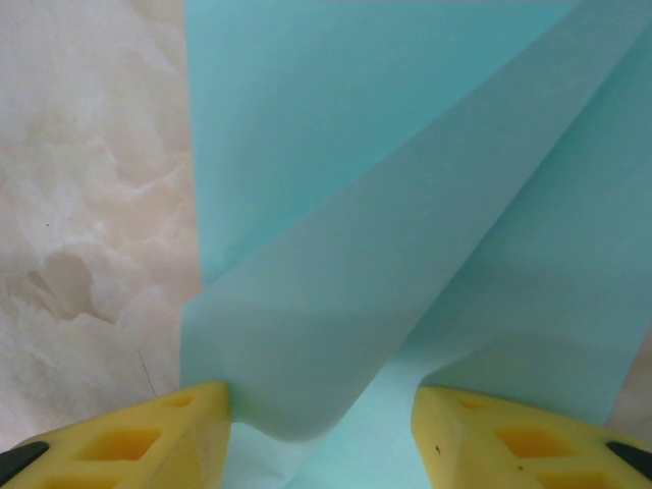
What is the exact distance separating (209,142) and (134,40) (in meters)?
0.03

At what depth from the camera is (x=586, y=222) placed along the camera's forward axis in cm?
6.5

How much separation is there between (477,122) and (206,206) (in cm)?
6.4

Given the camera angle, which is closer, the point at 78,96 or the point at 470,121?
the point at 470,121

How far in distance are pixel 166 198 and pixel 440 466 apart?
0.09 metres

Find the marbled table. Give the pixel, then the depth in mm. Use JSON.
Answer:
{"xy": [92, 204], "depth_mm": 116}

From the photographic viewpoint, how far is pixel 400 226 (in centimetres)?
7.6

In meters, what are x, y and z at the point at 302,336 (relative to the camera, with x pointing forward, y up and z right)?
(0.091, -0.020, -0.006)

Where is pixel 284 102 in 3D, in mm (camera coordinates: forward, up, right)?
(80, 29, -8)

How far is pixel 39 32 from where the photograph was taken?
0.334 feet

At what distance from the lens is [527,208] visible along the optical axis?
6.8cm

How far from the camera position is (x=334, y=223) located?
8.1 cm

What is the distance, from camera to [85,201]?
11.7 centimetres

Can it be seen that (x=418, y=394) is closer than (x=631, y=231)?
No

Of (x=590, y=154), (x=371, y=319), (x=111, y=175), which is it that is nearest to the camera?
(x=590, y=154)

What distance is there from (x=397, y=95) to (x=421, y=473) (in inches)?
3.44

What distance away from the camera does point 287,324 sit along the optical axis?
0.301 feet

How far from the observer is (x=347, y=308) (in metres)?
0.09
